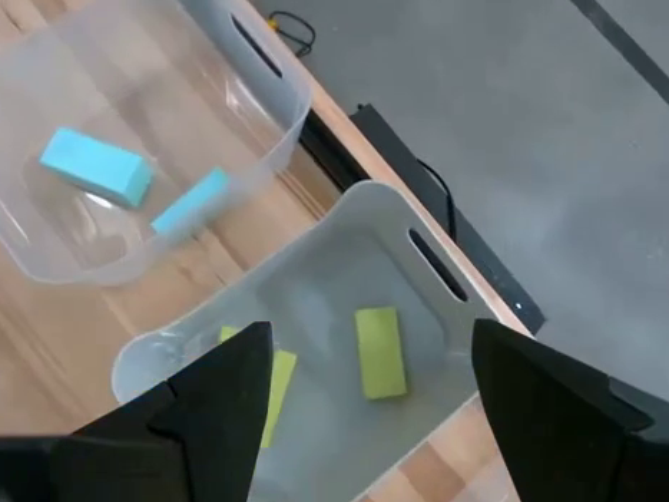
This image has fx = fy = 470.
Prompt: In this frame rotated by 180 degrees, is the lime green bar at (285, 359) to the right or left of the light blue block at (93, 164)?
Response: Left.

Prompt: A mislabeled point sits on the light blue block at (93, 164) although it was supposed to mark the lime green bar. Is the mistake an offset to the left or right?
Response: Left.

